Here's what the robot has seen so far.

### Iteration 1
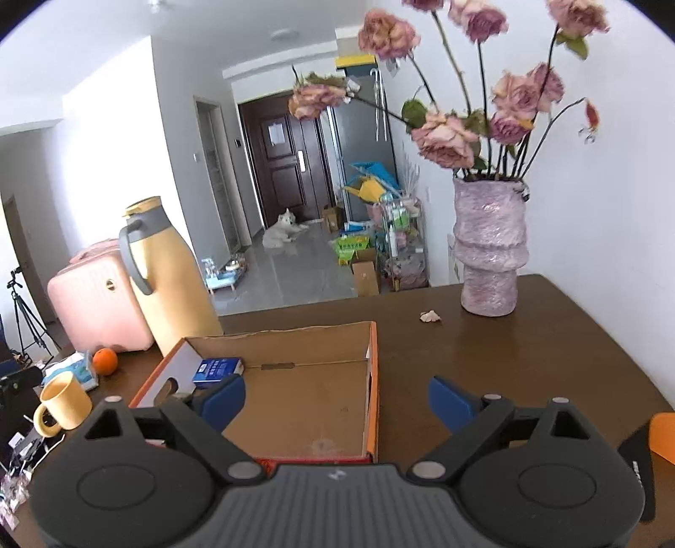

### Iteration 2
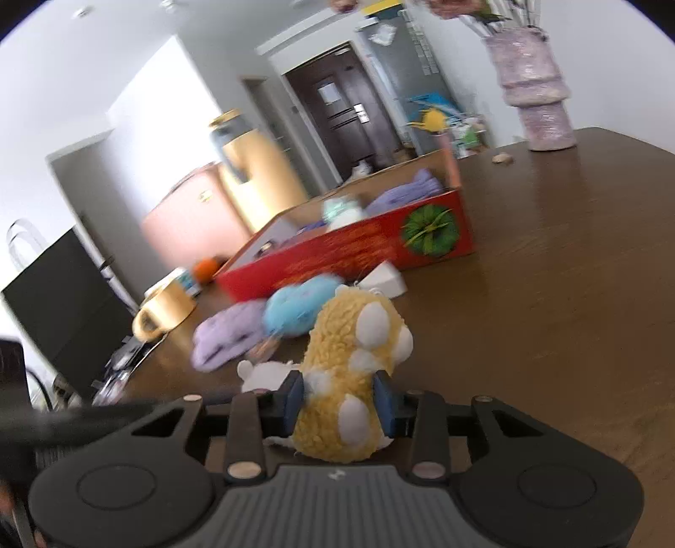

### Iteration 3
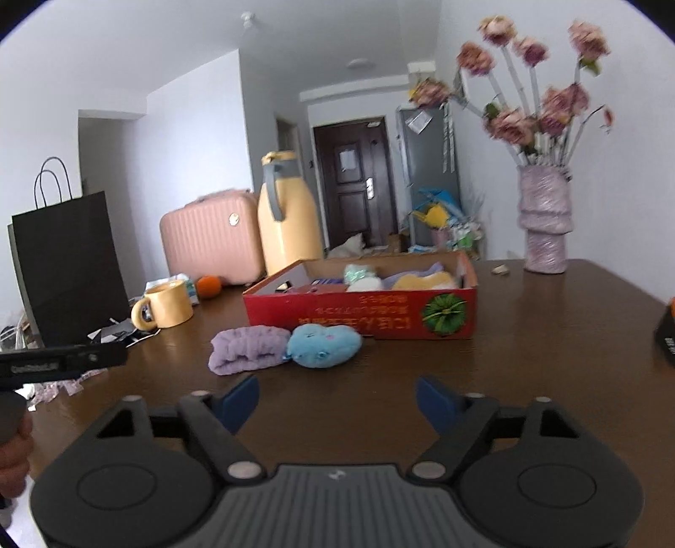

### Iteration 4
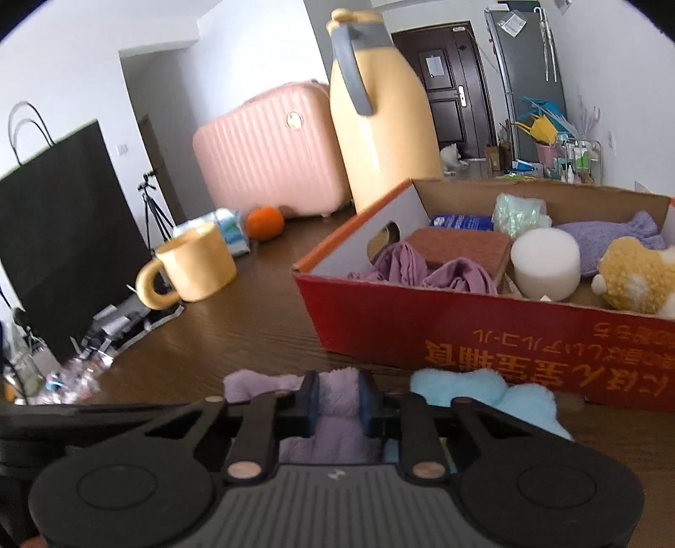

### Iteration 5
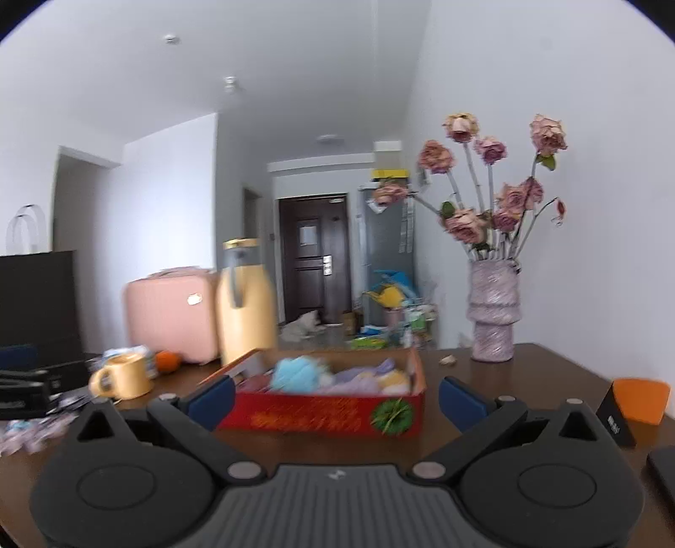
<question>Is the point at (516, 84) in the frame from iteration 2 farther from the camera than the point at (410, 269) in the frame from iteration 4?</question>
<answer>yes</answer>
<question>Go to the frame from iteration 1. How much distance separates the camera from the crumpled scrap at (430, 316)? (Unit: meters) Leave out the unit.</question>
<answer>0.55</answer>
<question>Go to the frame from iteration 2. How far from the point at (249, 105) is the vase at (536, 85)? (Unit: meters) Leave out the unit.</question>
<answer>3.41</answer>
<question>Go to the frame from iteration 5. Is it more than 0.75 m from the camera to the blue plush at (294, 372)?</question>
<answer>no</answer>
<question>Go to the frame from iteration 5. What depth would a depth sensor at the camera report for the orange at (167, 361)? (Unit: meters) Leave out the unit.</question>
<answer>0.69</answer>
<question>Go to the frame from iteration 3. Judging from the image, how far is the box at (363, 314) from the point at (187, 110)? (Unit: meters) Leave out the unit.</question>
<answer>3.48</answer>
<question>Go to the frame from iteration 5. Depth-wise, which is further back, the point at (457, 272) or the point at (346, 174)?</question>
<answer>point at (346, 174)</answer>
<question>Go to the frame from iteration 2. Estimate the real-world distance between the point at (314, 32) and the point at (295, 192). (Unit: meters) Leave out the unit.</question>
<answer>4.65</answer>
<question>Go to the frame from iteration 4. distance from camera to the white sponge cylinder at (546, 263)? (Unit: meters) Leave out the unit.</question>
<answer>0.20</answer>
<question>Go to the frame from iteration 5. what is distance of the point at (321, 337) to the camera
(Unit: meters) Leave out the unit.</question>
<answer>4.27</answer>
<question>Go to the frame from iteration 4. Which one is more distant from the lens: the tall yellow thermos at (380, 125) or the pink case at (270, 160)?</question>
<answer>pink case</answer>
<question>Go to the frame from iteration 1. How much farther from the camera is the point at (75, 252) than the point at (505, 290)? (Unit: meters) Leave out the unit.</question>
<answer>2.19</answer>
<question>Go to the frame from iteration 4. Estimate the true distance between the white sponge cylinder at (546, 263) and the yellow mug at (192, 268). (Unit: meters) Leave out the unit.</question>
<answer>0.38</answer>
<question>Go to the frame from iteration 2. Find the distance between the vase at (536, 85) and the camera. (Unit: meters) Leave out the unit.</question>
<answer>0.36</answer>
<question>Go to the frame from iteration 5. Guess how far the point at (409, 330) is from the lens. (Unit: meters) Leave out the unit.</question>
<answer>2.25</answer>
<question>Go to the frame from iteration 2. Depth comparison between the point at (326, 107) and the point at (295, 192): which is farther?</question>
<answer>point at (326, 107)</answer>
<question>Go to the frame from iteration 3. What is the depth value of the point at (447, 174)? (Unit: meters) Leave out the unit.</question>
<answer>2.86</answer>
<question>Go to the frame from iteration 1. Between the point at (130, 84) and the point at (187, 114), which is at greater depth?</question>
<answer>point at (187, 114)</answer>
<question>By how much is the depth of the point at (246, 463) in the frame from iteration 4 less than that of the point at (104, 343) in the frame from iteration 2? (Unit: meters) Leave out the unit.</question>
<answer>0.51</answer>
